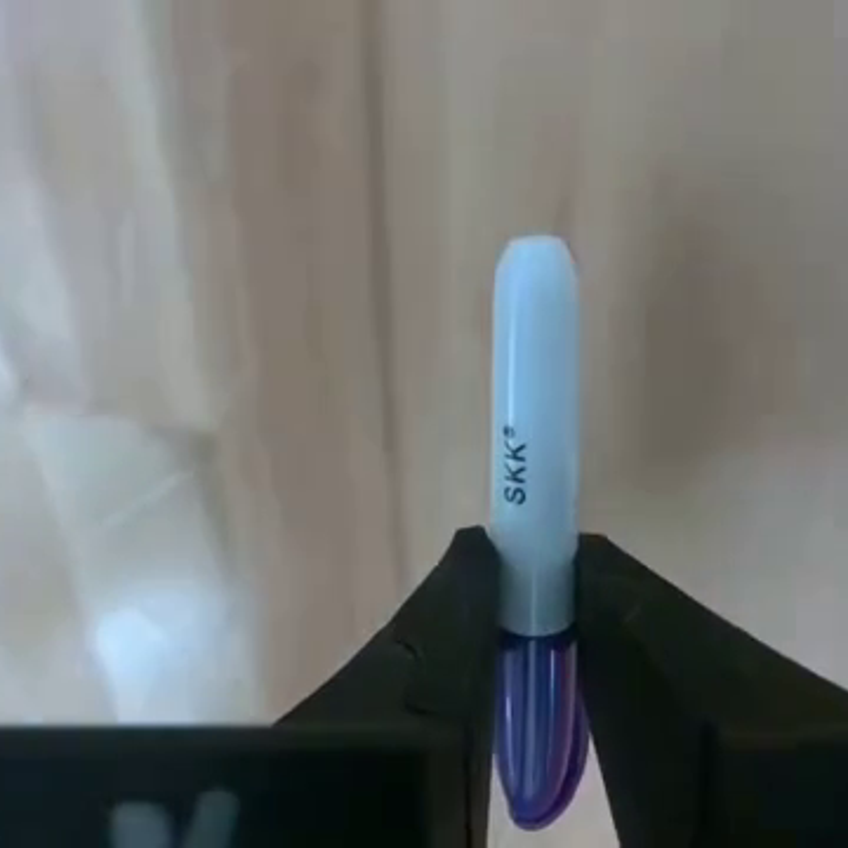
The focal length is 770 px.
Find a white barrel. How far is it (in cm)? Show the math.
Position in the image: (533, 474)
Edges: (530, 635), (539, 237)
Apparent size = √((539 - 530)² + (635 - 237)²) = 398 px
Real size ≈ 4.8 cm
Distance from the camera = focal length × real size / apparent size = 770 × 4.8 / 398 = 9.3 cm
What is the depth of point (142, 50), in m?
0.107
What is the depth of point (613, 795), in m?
0.086
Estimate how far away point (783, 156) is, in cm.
9.0
